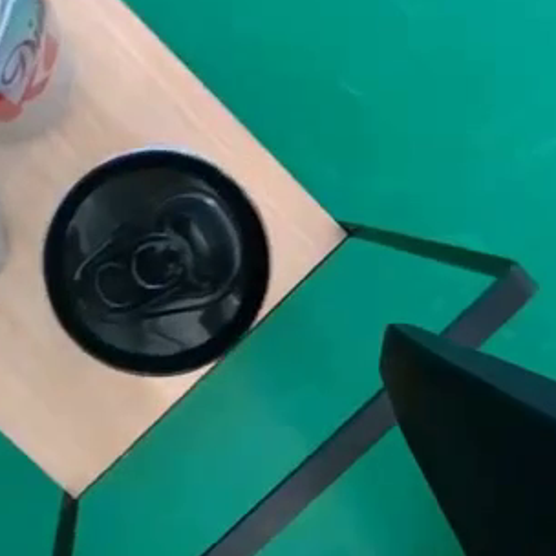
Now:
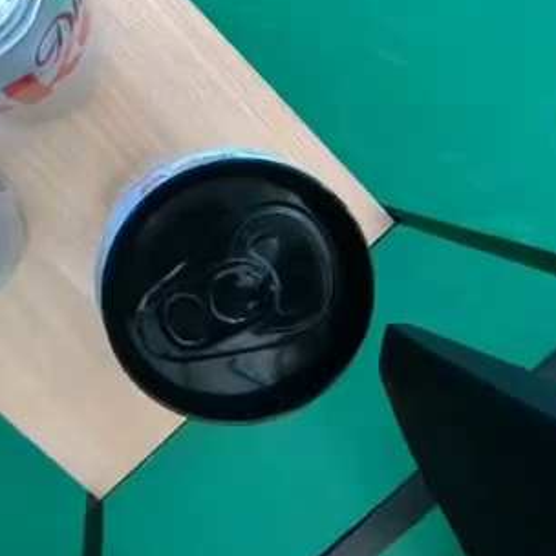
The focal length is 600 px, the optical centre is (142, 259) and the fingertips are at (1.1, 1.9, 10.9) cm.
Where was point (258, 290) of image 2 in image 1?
[174, 261]
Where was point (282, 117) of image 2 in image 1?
[240, 139]
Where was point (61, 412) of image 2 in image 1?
[38, 411]
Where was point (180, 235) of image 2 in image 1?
[108, 215]
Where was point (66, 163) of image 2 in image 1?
[44, 180]
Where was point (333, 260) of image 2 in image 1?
[239, 238]
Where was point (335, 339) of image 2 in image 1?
[241, 304]
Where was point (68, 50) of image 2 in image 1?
[33, 73]
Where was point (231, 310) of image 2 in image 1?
[151, 277]
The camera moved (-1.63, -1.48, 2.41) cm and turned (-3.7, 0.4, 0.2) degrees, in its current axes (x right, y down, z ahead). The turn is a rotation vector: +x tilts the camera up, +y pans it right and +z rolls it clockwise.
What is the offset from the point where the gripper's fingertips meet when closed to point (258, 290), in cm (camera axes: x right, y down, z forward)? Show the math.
Match in image 1: (174, 261)
Lens distortion: small
Corrected for the turn = (174, 261) rotated by (3.7, -0.4, -0.2) degrees = (170, 222)
Shift in x = 170 - 258 = -88 px
Pixels from centre = 170 - 142 = 28 px
Depth = (focal length * move right - pixels from centre * move ahead) / shift = (600 * (-1.63) - 28 * 2.41) / (-88) = (-978 - 67.48) / (-88) = -1045.48 / (-88) = 11.9 cm
Right of the camera = (x - centre x) * depth / focal length = (258 - 142) * 11.9 / 600 = 2.3 cm
Down from the camera = (y - centre y) * depth / focal length = (290 - 259) * 11.9 / 600 = 0.6 cm
Offset = (right, down, depth) - fingertips = (2.3, 0.6, 11.9) - (1.1, 1.9, 10.9) = (1.2, -1.3, 1.0) cm
Would closing now pinch that exact spot? maybe
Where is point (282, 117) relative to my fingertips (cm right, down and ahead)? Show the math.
Match in image 1: (240, 139)
Lens distortion: small
Corrected for the turn = (240, 139) rotated by (3.7, -0.4, -0.2) degrees = (237, 98)
Shift in x = 237 - 282 = -45 px
Pixels from centre = 237 - 142 = 95 px
Depth = (focal length * move right - pixels from centre * move ahead) / shift = (600 * (-1.63) - 95 * 2.41) / (-45) = (-978 - 228.95) / (-45) = -1206.95 / (-45) = 26.8 cm
Right of the camera = (x - centre x) * depth / focal length = (282 - 142) * 26.8 / 600 = 6.3 cm
Down from the camera = (y - centre y) * depth / focal length = (117 - 259) * 26.8 / 600 = -6.3 cm
Offset = (right, down, depth) - fingertips = (6.3, -6.3, 26.8) - (1.1, 1.9, 10.9) = (5.2, -8.2, 15.9) cm
Would closing now pinch that exact spot? no
